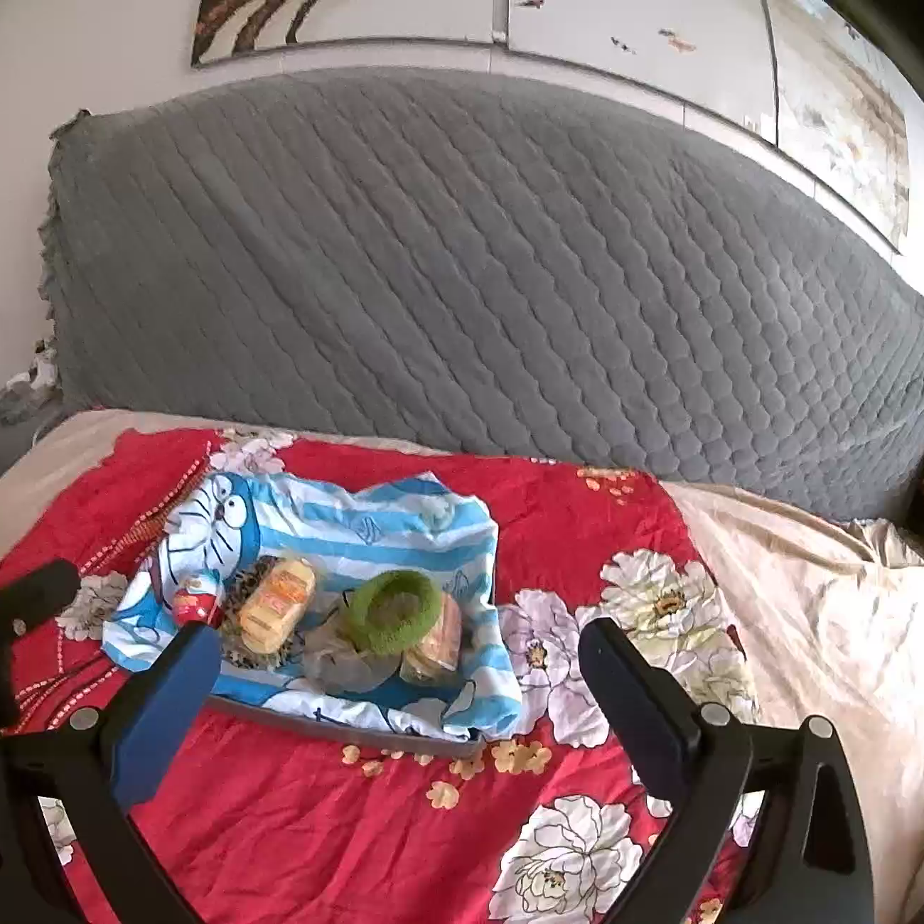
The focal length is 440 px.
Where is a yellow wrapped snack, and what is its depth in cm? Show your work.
Pixel: (276, 605)
Edges: (255, 590), (299, 622)
Size in the image = sqrt((299 - 255)^2 + (622 - 590)^2) = 54 px
Physical size: about 4.2 cm
Depth = focal length * physical size / size in the image = 440 * 4.2 / 54 = 34.2 cm
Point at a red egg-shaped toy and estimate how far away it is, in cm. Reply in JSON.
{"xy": [194, 605], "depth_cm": 32.3}
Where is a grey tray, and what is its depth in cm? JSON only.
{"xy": [336, 733], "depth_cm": 27.2}
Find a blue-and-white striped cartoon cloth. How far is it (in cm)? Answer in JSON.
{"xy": [379, 527], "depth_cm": 42.2}
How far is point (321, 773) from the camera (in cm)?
26.3
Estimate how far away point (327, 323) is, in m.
0.578
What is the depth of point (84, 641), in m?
0.314
